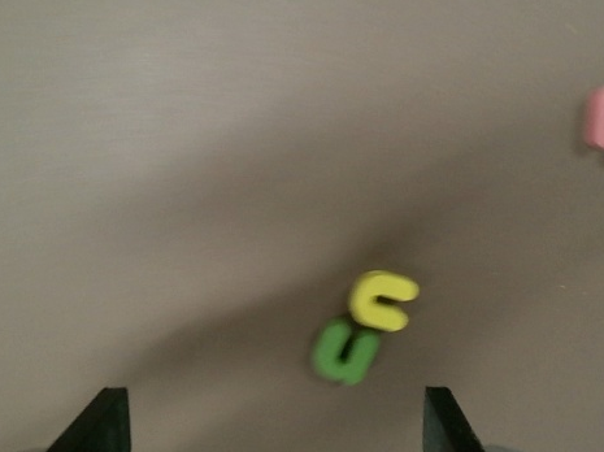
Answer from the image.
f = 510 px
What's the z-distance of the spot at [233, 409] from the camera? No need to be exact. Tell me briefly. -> The spot at [233, 409] sits about 227 mm away.
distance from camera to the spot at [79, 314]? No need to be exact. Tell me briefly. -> I'd estimate 212 mm.
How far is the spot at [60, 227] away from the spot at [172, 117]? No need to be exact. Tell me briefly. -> About 64 mm apart.
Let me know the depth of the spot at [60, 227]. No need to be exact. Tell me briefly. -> The camera is 205 mm from the spot at [60, 227].
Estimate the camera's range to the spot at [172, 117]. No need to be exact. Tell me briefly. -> Approximately 201 mm.
